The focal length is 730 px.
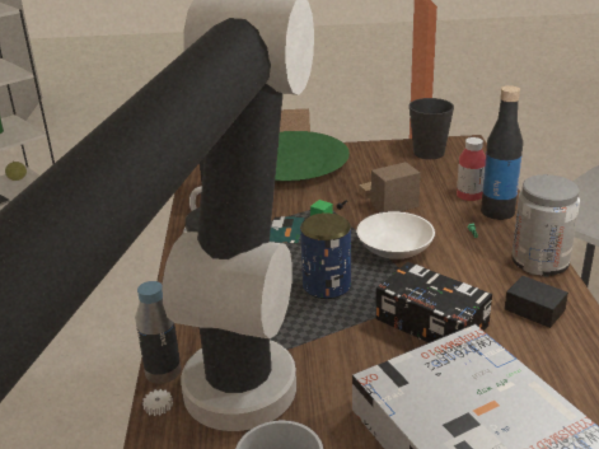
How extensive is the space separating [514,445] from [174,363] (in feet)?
1.409

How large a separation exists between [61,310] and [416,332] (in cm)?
63.2

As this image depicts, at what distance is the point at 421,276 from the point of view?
103.9 centimetres

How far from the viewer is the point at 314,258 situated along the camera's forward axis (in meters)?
1.060

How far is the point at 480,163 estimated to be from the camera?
1301 mm

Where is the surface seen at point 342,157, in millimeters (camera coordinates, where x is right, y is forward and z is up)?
(88, 1480, 137)

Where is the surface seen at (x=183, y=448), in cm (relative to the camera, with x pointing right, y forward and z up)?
(-13.3, 85.9, -25.8)

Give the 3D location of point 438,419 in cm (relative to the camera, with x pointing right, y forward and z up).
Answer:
(15.2, 80.4, -21.2)

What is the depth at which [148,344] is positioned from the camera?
92.3 cm

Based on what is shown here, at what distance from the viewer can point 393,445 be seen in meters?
0.820

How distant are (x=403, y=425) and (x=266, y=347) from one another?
0.615 ft

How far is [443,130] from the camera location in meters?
1.459

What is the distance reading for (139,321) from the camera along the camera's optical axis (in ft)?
2.993

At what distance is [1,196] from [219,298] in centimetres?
214.8

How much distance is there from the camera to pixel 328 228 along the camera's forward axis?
3.472 feet

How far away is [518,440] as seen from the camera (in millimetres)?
772
